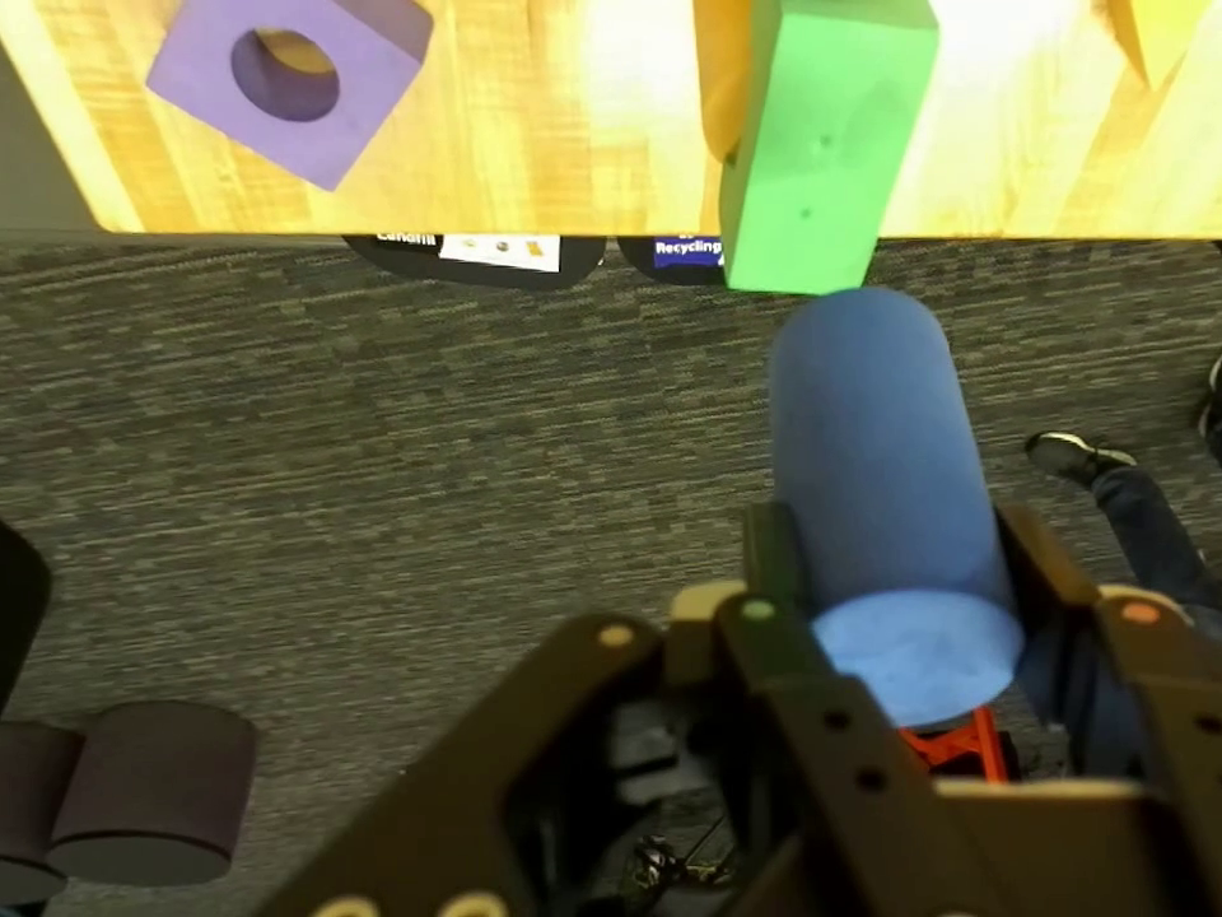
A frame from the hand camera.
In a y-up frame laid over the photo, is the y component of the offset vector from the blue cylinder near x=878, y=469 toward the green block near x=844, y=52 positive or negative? positive
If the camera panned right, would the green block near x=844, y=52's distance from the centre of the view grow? no
